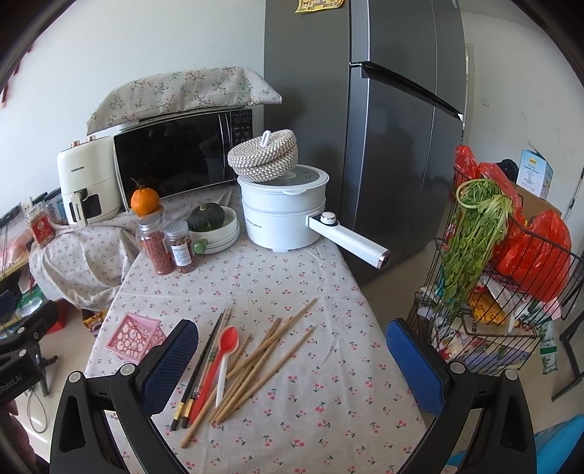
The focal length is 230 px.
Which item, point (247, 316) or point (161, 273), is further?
point (161, 273)

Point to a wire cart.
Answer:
(504, 292)

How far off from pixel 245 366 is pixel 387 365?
23.6 centimetres

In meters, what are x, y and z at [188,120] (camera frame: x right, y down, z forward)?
(-0.308, -0.402, 0.520)

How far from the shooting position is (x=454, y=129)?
754 millimetres

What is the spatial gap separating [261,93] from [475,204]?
24.98 inches

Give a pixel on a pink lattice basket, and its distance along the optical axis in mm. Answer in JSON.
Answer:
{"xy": [136, 337], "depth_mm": 295}

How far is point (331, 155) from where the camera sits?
0.638 meters

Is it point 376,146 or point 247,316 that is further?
point 376,146

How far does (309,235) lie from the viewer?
57.5 cm

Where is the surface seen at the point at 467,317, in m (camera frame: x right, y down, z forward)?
(0.304, 0.107, 0.298)

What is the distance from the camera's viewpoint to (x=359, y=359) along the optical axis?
338mm

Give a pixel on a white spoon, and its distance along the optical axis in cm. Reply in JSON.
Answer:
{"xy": [221, 383], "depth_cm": 29.5}

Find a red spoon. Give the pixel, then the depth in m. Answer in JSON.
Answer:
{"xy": [219, 356], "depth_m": 0.333}

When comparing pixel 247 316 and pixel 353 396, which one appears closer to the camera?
pixel 353 396

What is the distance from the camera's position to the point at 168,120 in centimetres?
48.8

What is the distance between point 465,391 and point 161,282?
57.5 centimetres

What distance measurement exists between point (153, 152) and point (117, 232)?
0.919 feet

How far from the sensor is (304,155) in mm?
750

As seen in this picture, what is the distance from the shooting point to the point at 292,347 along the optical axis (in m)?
0.365

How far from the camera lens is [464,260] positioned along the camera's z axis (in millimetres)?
264
